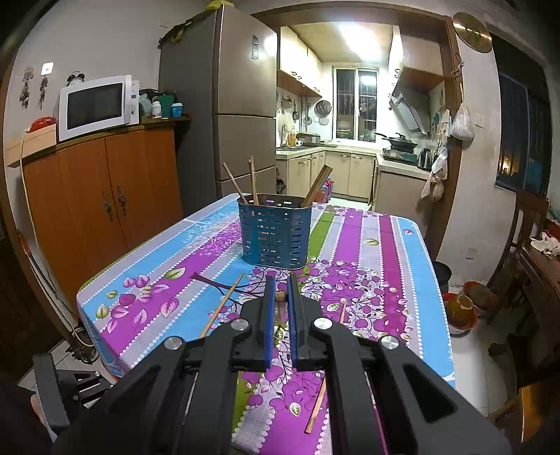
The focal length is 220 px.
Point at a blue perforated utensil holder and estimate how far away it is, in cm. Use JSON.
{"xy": [275, 228], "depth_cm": 41.8}
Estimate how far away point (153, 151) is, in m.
0.89
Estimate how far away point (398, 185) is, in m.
1.53
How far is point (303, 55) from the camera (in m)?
2.08
